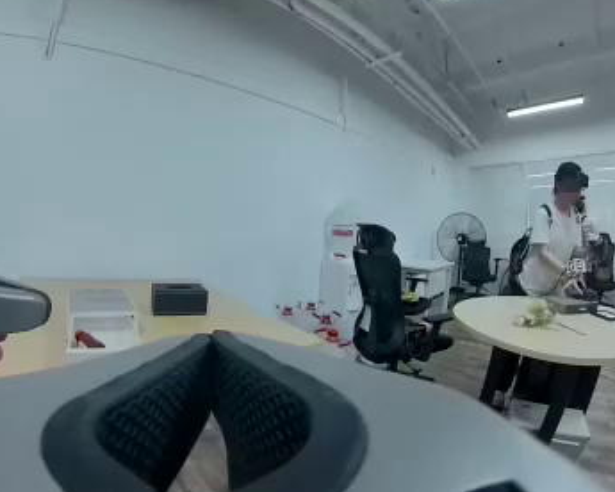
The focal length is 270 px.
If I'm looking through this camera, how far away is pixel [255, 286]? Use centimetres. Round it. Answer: approx. 198 cm
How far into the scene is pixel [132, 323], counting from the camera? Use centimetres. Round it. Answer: approx. 64 cm
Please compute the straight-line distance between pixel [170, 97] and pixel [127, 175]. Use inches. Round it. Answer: approx. 23 in
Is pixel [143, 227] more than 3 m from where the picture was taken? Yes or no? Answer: no
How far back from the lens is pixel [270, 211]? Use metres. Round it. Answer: approx. 2.01 m
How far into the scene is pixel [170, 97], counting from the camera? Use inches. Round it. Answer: approx. 53 in
